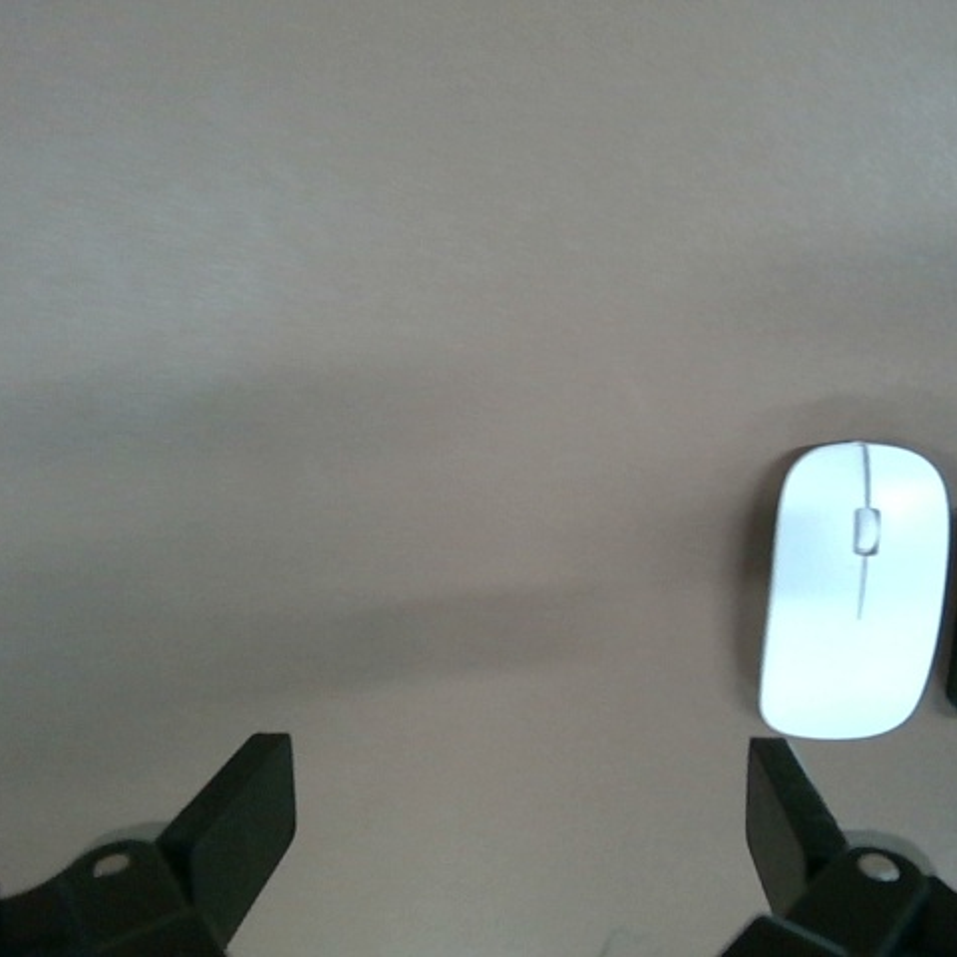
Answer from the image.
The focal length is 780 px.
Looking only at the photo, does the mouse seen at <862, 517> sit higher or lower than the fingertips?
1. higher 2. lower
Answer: 1. higher
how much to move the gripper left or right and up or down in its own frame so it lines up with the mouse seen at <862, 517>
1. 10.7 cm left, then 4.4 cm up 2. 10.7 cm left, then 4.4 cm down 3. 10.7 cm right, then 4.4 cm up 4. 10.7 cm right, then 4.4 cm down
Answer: 3. 10.7 cm right, then 4.4 cm up
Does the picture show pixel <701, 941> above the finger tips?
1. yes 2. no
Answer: 2. no
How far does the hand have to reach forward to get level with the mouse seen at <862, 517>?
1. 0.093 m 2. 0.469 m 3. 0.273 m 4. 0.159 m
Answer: 1. 0.093 m
